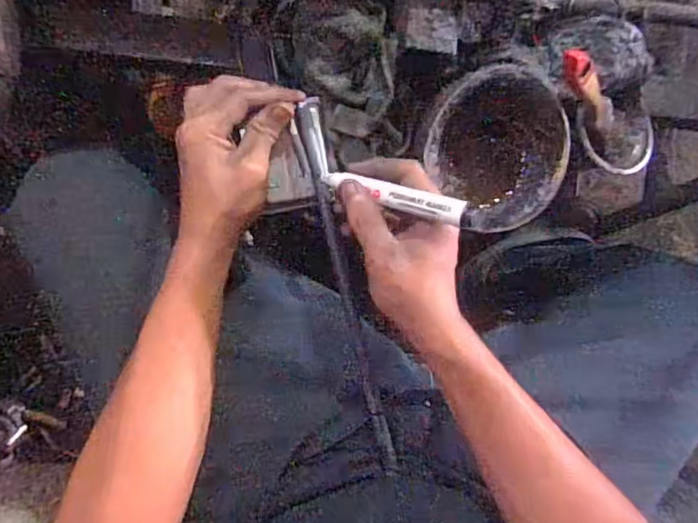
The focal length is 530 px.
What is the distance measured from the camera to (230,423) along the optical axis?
42.6cm

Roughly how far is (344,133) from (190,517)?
31.1 cm

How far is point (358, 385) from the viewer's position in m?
0.45

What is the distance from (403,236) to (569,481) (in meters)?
0.20

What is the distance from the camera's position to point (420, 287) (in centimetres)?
36.2

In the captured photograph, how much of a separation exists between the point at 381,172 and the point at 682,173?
65.5cm

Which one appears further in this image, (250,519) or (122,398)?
(250,519)

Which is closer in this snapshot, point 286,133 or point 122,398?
point 122,398

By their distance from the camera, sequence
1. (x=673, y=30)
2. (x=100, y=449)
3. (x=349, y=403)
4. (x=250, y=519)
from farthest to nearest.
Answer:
(x=673, y=30), (x=349, y=403), (x=250, y=519), (x=100, y=449)

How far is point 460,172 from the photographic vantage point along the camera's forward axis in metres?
0.45

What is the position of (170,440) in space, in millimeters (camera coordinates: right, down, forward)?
(-123, 123, 372)

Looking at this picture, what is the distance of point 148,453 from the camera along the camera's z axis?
0.36 meters

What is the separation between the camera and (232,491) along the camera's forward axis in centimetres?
40.8

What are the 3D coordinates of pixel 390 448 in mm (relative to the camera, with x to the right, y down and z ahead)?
(35, 155, 441)

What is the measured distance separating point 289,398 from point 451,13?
0.33m

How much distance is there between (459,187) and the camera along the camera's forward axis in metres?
0.45

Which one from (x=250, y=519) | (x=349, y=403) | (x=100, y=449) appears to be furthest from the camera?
(x=349, y=403)

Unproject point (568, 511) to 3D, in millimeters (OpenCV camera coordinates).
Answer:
(152, 172, 367)

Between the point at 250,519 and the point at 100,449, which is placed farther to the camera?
the point at 250,519

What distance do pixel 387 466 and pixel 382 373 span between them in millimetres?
75

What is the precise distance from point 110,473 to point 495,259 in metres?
0.72

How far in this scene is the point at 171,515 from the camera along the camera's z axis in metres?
0.37

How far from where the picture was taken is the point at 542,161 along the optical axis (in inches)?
17.65
